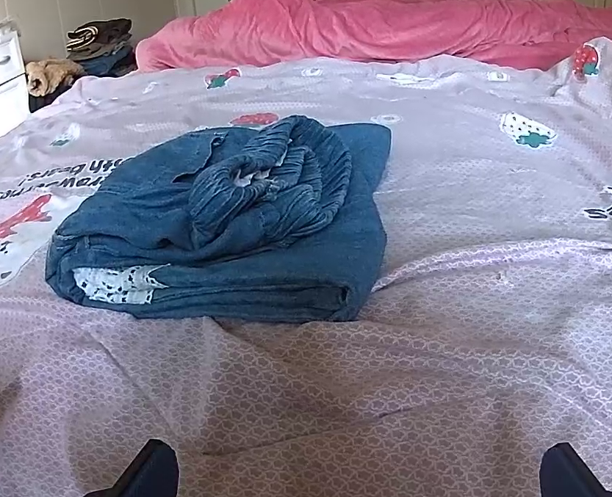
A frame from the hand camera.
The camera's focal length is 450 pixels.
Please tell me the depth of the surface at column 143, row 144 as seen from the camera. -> ~19.2 in
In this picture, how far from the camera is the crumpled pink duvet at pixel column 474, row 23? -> ~30.1 in
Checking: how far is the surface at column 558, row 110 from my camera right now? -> ~18.4 in
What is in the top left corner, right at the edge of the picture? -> A white piece of furniture, partly visible
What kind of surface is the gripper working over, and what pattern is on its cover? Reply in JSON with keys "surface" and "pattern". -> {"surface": "bed", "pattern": "strawberries"}
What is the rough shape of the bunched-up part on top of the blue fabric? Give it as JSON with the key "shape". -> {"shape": "round, like a coiled ring"}
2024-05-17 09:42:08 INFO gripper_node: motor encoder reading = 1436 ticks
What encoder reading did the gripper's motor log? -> 1436 ticks
